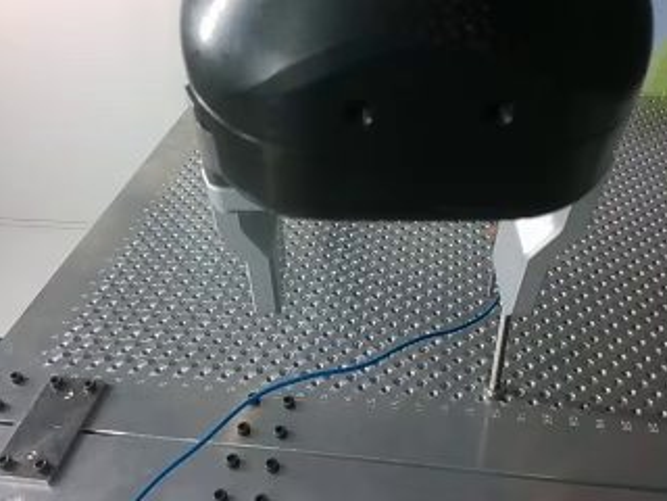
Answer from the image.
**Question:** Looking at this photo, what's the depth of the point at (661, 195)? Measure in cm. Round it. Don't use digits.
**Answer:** Seventy-five centimetres.

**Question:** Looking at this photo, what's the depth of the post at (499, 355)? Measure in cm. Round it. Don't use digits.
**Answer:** Fifty centimetres.

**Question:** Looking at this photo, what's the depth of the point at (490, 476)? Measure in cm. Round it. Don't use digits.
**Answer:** Forty-six centimetres.

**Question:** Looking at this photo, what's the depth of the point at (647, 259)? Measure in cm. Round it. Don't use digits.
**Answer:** Sixty-five centimetres.

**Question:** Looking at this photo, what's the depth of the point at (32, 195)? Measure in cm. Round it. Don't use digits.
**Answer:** One hundred ninety-three centimetres.

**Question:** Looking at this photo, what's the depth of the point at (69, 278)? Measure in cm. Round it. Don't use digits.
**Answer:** Sixty-seven centimetres.

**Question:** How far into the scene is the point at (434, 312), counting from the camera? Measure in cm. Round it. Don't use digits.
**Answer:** Sixty centimetres.

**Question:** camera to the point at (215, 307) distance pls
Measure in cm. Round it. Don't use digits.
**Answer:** Sixty-two centimetres.

